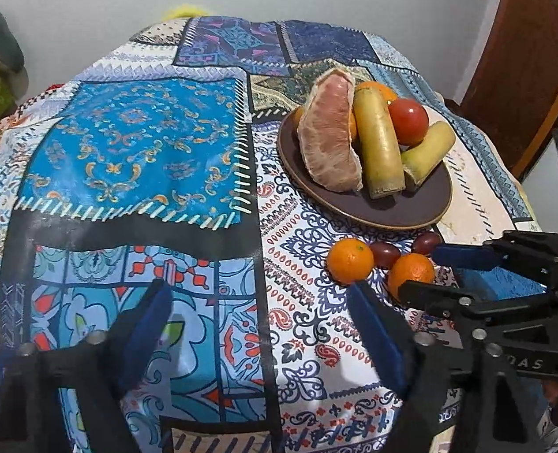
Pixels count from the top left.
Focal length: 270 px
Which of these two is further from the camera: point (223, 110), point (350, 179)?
point (223, 110)
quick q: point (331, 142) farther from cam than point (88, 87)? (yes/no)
No.
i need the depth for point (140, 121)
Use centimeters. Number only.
24.0
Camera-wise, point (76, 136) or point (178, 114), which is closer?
point (76, 136)
